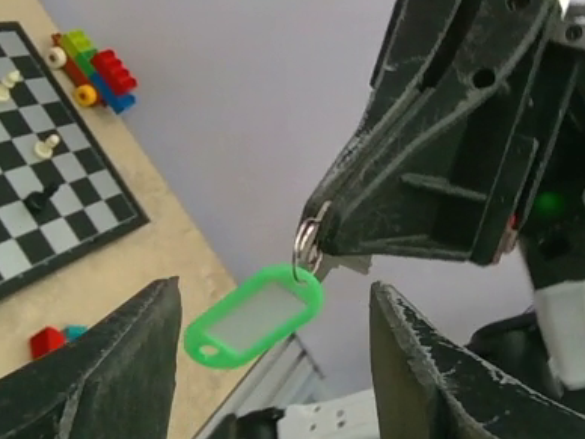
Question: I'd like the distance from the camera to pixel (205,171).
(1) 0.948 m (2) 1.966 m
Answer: 1

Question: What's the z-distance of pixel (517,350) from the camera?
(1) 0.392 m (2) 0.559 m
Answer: 2

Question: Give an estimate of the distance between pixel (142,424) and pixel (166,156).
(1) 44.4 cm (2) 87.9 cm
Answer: 2

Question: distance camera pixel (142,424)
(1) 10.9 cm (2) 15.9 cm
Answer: 1

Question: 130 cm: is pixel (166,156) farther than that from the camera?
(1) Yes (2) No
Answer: 2

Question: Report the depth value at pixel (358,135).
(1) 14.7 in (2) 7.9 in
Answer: 2

